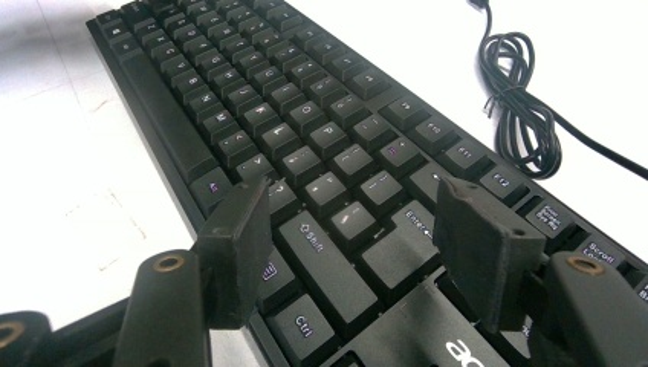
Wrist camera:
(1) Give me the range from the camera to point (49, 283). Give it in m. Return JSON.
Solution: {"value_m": 0.145}
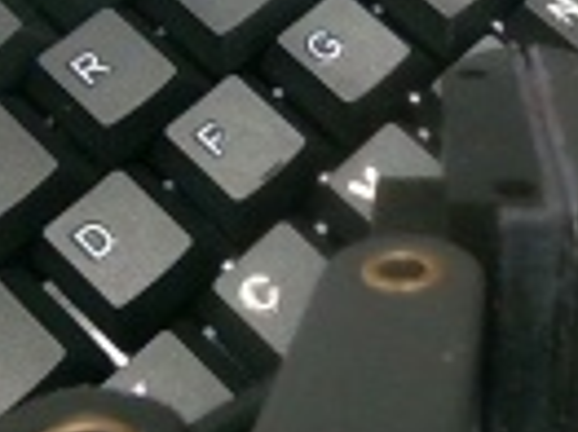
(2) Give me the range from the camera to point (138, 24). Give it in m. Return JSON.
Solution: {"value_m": 0.133}
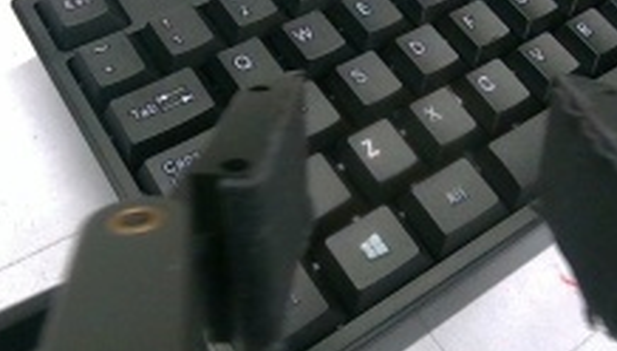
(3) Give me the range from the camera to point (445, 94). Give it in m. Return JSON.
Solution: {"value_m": 0.155}
